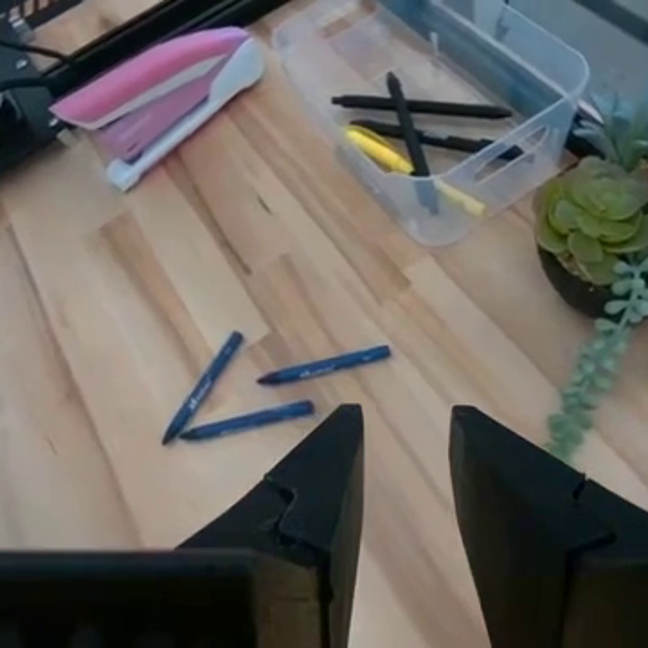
> Does the blue pen @ (312, 369) appear on the left or right relative to the tool tip? Tell me briefly.
For the blue pen @ (312, 369), it's left.
> Can you tell me the distance from the gripper's fingers to the blue stick marked CRAYONS @ (299, 407) (centimetres)? Round it. Tell me briefly.
The blue stick marked CRAYONS @ (299, 407) is 27 cm away.
> What's the approach distance from the fingertips to the blue pen @ (312, 369) (centimetres)? Round it. Tell me briefly.
Around 25 cm forward.
